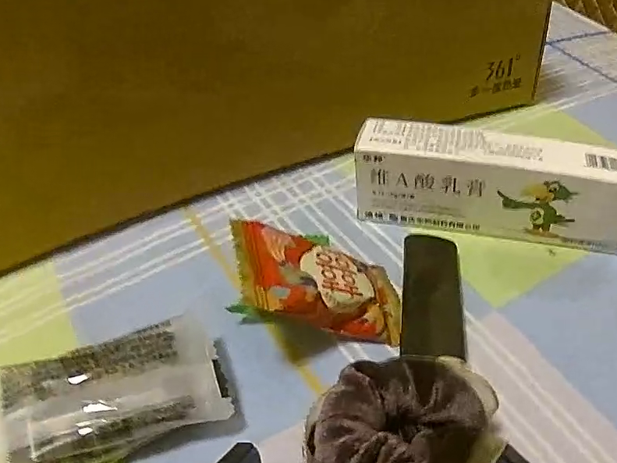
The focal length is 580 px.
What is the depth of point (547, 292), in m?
0.231
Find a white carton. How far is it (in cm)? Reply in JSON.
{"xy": [418, 172], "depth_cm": 23.5}
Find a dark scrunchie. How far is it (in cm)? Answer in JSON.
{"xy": [400, 425], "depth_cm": 14.3}
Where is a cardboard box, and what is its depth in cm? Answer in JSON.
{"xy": [118, 55], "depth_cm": 19.8}
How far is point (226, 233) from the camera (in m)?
0.257
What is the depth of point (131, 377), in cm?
17.6
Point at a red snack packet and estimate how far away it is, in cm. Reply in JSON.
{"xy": [288, 274], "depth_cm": 19.1}
